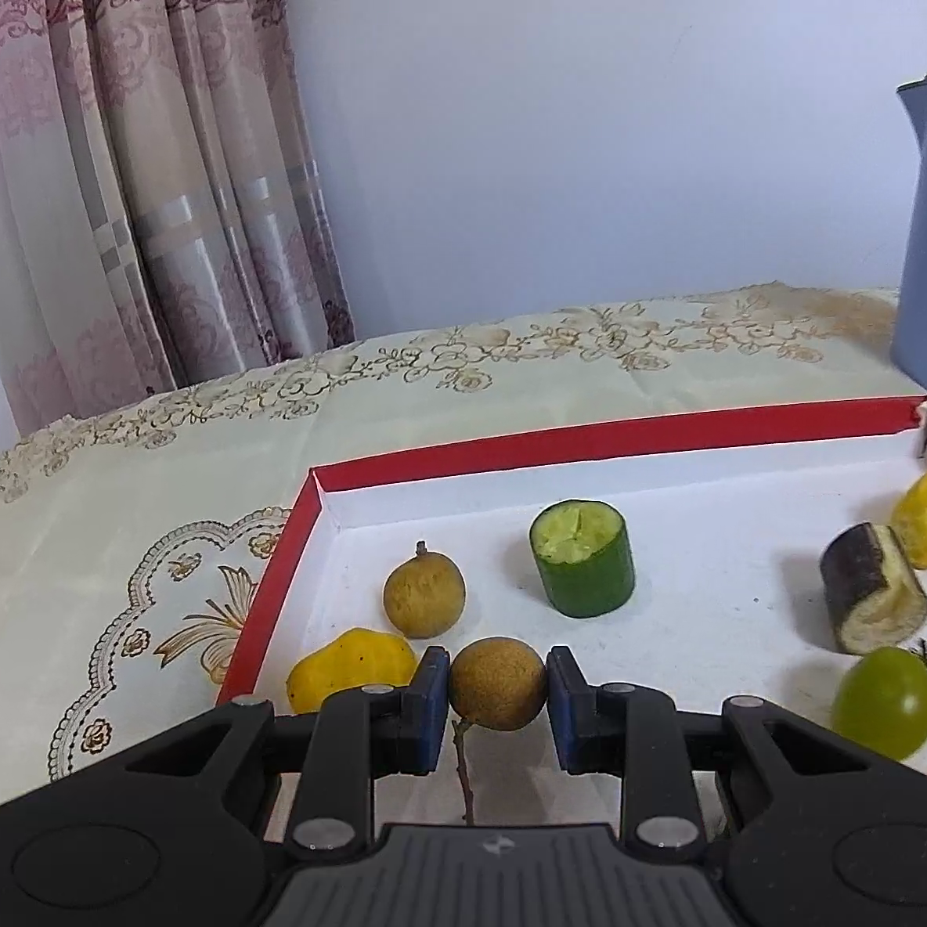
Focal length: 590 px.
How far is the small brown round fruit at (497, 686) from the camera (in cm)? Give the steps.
True span ~ 2.2 cm
Edge pixels: (497, 636), (497, 730)
Apparent span = 730 - 636 = 94 px
Distance = focal length * true span / apparent span = 590 * 2.2 / 94 = 13.8 cm
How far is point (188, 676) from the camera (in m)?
0.213
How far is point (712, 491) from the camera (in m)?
0.256
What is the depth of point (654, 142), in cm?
81.9
